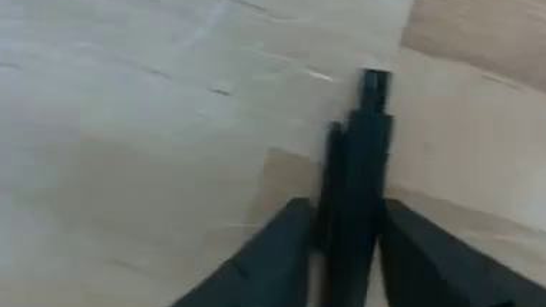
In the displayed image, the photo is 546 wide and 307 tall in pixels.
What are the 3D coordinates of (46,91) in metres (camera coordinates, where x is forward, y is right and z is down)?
(0.087, -0.041, -0.011)

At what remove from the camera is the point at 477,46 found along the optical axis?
3.48 inches

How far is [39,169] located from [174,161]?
0.081 feet

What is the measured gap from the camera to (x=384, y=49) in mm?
87

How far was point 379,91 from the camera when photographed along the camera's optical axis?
8.7cm

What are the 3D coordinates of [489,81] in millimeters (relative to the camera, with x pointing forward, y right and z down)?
(90, 43, -14)

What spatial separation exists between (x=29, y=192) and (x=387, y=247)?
0.069 metres

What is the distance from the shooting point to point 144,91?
0.288 ft

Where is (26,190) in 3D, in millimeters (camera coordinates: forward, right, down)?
(90, -46, 7)

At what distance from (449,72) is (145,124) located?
59 millimetres

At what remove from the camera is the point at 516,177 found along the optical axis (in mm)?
94

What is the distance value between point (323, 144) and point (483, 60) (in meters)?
0.036

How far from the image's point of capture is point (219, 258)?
0.094m

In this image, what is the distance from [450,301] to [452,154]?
35mm

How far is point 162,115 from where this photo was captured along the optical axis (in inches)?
3.49

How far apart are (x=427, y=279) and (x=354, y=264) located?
0.78 inches

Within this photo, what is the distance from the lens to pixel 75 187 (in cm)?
9.1

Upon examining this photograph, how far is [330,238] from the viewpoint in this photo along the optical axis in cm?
9.1
